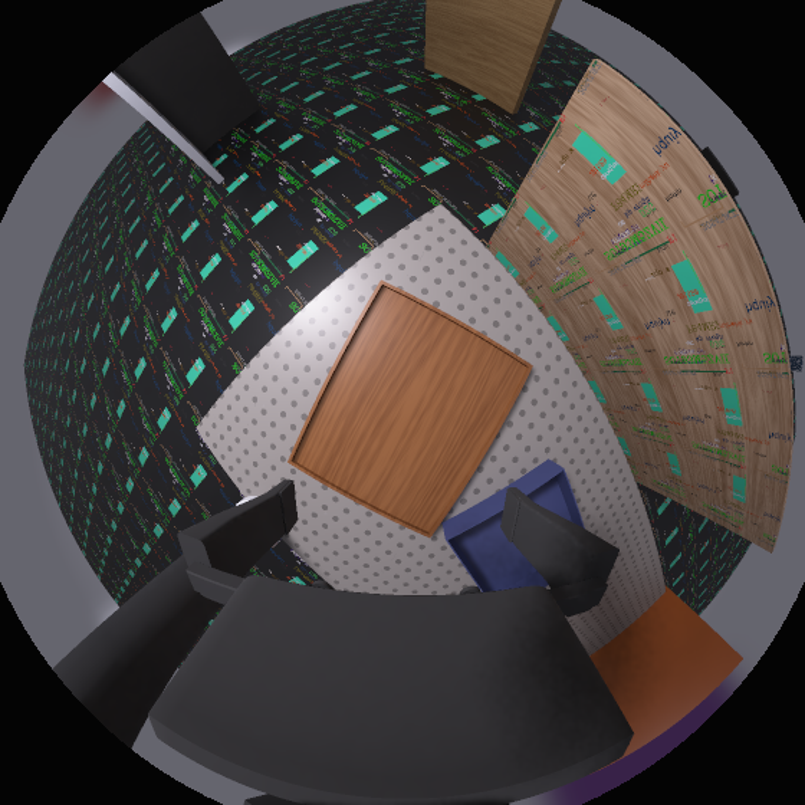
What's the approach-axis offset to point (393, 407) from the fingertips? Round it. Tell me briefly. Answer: Roughly 0.23 meters ahead of the tips.
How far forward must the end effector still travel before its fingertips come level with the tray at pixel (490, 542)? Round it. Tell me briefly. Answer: The tray at pixel (490, 542) is 0.23 meters ahead.
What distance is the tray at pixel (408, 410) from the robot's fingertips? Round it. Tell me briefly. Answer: 0.23 meters in a straight line.
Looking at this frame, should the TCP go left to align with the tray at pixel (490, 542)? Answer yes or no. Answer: no
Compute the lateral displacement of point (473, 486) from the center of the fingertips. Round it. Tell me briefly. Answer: Just about 0.10 meters right.
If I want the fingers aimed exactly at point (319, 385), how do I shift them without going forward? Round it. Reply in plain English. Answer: Needs 0.11 meters left and 0.05 meters up to point at point (319, 385).
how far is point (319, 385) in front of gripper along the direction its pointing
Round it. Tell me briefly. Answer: Close to 0.24 meters.
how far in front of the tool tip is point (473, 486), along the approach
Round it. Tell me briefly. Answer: 0.23 meters forward.
